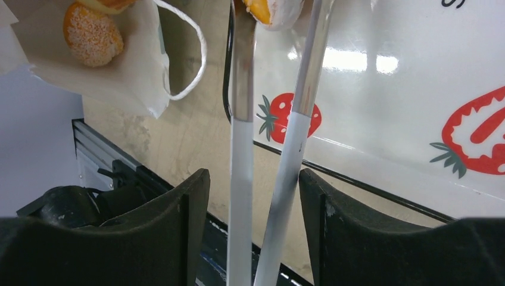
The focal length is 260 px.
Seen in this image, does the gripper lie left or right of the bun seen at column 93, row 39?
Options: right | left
right
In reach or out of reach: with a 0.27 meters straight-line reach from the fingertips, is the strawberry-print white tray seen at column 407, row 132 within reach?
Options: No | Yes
Yes
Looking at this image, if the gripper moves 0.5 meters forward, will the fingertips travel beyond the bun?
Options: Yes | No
Yes
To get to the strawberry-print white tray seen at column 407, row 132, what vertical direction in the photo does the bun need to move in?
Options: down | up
down
